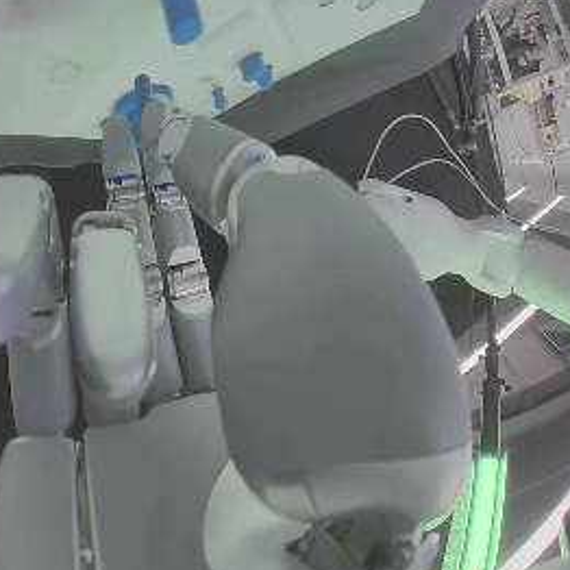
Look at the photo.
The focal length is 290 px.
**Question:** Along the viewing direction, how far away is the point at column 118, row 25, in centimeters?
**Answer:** 13.0 cm

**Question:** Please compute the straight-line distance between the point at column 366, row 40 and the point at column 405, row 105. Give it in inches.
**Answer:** 17.2 in

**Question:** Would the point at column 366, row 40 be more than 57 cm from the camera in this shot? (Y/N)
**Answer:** N

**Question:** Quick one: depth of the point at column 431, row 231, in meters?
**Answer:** 0.431 m

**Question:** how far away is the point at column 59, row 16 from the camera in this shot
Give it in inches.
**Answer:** 3.8 in

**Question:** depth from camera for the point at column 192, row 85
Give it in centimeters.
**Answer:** 24.8 cm

